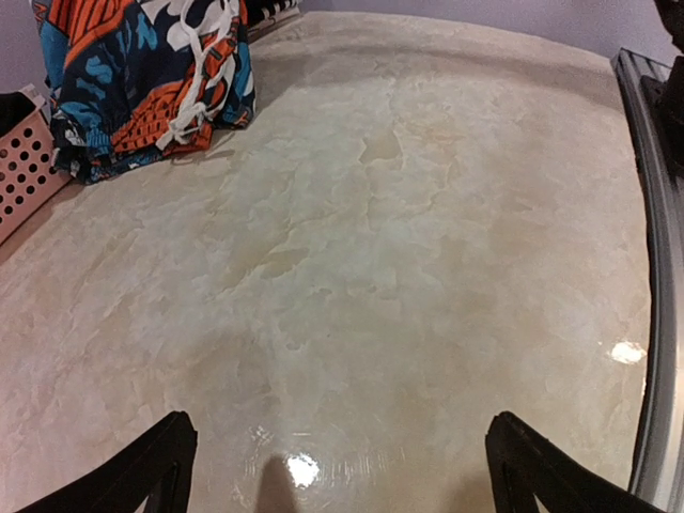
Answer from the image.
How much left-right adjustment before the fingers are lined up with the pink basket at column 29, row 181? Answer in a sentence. The sideways correction needed to align the end effector with the pink basket is 0.288m to the left.
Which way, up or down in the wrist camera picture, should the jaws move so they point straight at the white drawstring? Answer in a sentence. In my own camera frame, to point at the white drawstring I have to go up.
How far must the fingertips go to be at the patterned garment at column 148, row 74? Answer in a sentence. Measured at the fingertips, my distance to the patterned garment at column 148, row 74 is 0.276m.
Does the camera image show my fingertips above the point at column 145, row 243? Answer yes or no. No.
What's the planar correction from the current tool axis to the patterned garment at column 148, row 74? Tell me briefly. You'd move 0.148m to the left and 0.113m up.
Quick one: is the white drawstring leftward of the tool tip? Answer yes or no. yes
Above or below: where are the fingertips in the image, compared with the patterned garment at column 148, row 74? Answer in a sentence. The fingertips appear below the patterned garment at column 148, row 74 in the image.
